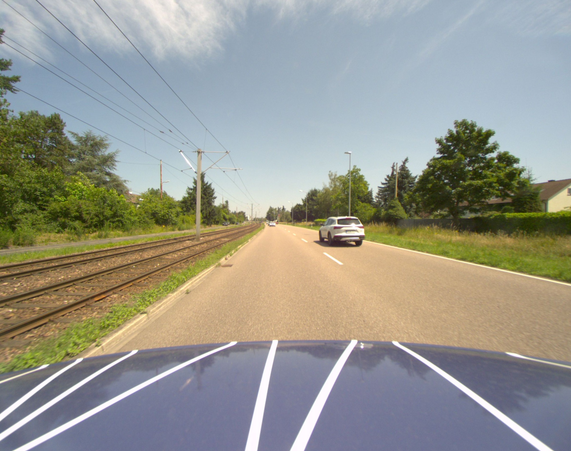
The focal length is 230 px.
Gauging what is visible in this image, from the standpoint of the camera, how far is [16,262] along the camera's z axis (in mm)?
8429

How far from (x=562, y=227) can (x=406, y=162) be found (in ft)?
85.1

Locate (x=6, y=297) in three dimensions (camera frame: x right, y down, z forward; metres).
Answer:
(-6.28, 1.62, 4.99)

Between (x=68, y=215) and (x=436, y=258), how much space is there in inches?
1040

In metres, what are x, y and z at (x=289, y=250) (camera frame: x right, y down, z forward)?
(0.19, 1.45, 13.47)

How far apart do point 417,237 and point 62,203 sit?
106 feet

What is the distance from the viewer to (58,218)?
61.4 feet

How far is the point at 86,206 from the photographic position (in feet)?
70.0

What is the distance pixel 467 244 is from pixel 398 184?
28315 millimetres

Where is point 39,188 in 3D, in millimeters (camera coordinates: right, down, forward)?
(-22737, -3409, 20553)

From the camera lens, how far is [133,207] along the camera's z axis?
2811 cm

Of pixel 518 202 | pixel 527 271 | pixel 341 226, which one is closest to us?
pixel 527 271

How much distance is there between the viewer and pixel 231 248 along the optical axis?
14.0 m

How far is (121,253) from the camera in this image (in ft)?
40.4

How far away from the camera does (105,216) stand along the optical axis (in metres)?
22.3

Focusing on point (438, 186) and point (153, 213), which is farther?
point (153, 213)

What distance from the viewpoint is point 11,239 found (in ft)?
44.0

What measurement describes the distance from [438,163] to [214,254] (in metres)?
20.4

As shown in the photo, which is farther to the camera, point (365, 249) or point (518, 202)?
point (518, 202)

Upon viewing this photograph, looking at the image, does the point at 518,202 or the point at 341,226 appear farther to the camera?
the point at 518,202

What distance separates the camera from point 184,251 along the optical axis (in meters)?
12.9

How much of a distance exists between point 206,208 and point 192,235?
34.7 meters

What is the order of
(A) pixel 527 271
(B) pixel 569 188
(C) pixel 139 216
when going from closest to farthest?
(A) pixel 527 271
(C) pixel 139 216
(B) pixel 569 188
